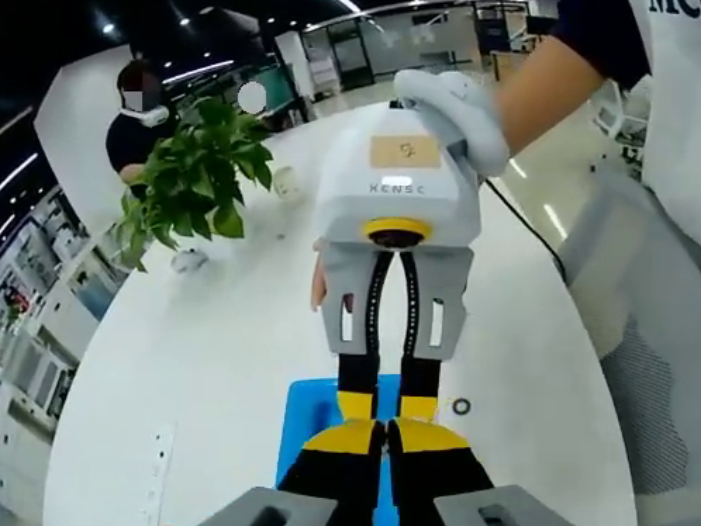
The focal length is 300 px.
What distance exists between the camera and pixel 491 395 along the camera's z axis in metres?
0.262

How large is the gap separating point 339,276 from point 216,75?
611.1 centimetres

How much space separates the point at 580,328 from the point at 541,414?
12.4 centimetres

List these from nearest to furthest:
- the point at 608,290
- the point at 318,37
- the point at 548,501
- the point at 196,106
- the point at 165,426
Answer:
1. the point at 548,501
2. the point at 608,290
3. the point at 165,426
4. the point at 196,106
5. the point at 318,37

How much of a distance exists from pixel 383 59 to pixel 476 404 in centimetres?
653.2

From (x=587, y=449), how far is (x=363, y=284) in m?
0.272

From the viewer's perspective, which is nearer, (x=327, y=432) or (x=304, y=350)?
(x=327, y=432)

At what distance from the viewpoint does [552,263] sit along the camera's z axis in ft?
1.179

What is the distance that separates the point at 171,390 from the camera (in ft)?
1.336

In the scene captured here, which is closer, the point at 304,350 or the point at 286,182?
the point at 304,350

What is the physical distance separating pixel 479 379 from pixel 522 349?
0.063 m

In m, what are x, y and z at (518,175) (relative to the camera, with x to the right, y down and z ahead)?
(1.316, -0.733, 2.034)

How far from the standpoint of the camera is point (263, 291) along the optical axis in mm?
517

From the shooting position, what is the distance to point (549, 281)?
0.338m

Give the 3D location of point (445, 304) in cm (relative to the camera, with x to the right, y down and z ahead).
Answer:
(5.1, 2.2, 15.3)

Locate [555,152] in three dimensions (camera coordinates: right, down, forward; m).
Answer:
(1.867, -1.089, 2.167)

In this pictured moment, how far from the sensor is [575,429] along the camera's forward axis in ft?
0.642

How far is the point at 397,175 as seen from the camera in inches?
3.93

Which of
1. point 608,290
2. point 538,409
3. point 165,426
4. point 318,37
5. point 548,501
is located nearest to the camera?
point 548,501

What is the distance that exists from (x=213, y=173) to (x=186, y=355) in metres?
0.324

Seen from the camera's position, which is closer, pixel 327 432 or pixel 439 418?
pixel 327 432

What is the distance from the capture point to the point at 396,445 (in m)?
0.088

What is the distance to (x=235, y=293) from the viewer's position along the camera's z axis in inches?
21.33
